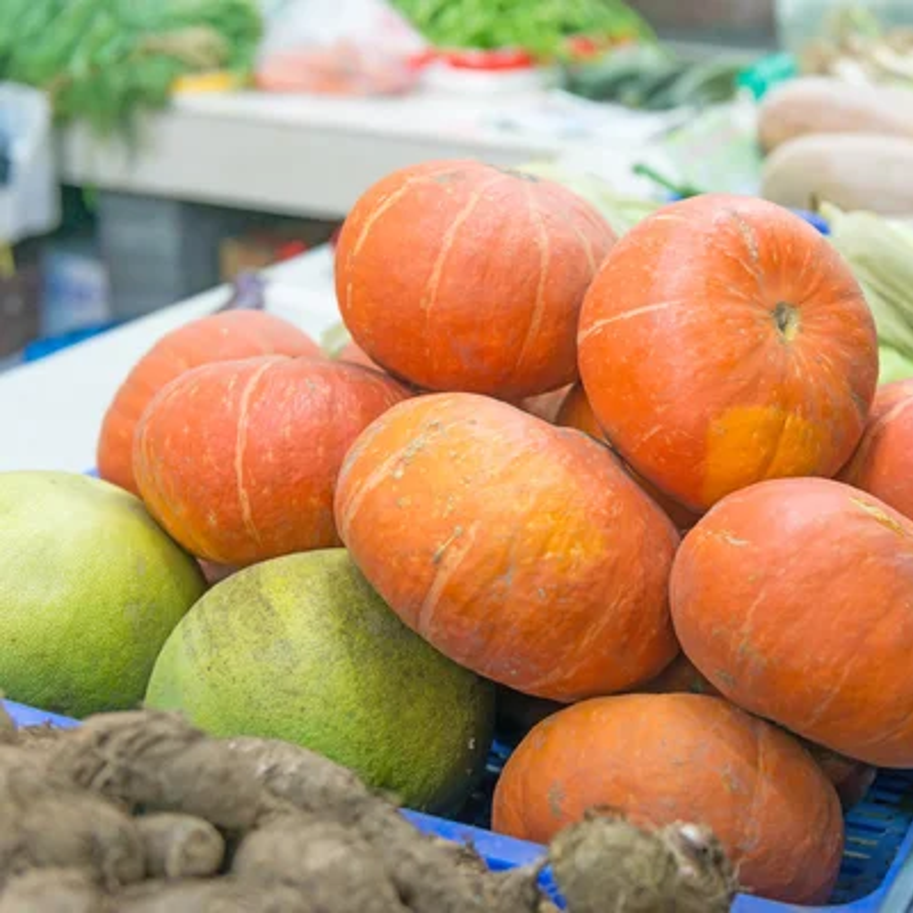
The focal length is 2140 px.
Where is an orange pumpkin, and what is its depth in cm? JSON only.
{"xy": [681, 786], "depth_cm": 87.6}
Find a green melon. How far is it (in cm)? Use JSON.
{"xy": [329, 676], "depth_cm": 92.0}
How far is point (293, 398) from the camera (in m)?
0.970
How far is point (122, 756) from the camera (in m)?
0.783
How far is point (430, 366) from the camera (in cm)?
97.9
